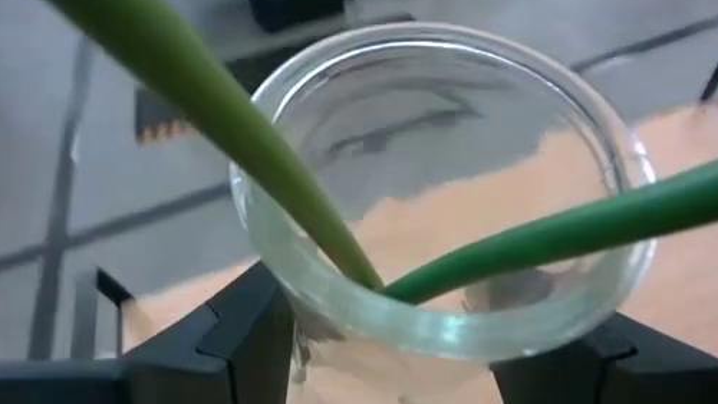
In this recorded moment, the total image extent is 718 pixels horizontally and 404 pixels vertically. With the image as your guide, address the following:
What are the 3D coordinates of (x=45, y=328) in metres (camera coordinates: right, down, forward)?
(-0.955, 0.384, 1.386)

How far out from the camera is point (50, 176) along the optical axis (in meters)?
1.89

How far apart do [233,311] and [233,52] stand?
8.280 ft

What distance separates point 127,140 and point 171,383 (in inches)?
89.76

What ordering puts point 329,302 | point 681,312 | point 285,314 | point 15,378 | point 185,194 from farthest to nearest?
point 185,194
point 681,312
point 285,314
point 329,302
point 15,378

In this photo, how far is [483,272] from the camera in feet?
0.23

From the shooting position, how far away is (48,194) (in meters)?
1.81

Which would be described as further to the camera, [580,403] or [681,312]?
[681,312]

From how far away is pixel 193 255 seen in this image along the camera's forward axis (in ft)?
5.14

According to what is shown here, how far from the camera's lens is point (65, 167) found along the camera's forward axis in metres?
1.93

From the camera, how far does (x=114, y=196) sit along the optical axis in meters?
1.79

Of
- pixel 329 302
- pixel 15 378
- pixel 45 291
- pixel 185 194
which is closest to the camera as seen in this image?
pixel 15 378

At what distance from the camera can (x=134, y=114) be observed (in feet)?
7.25

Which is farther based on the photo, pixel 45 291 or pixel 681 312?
pixel 45 291

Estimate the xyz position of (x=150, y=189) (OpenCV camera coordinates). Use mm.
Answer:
(-831, -51, 1816)

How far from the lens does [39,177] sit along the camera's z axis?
1888 millimetres

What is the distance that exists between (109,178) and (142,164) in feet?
0.46

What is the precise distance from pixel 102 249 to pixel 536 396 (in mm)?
1785

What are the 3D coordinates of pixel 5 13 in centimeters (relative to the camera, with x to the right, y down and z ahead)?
(-256.3, -136.0, 319.9)

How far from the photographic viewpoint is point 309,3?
246.1cm

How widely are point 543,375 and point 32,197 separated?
2.18 meters

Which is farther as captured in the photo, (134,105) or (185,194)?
(134,105)
